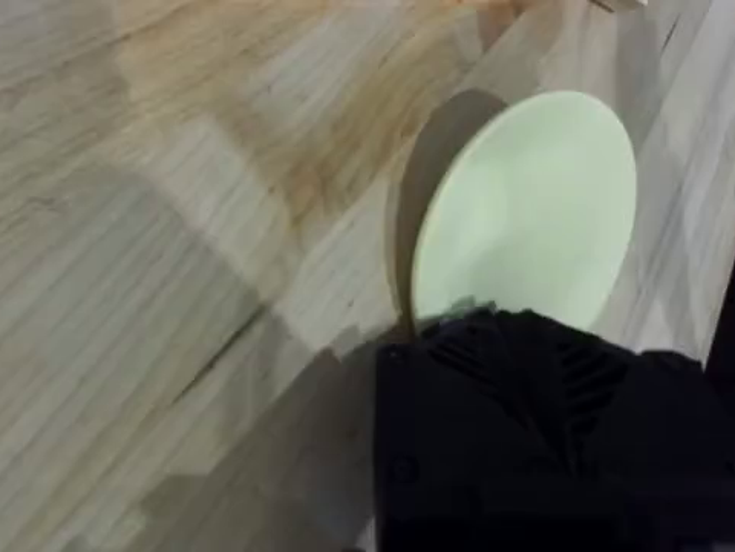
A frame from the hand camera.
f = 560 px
In this image, the surface at x=686, y=249 is behind the surface at x=336, y=417 by roughly 320 mm.
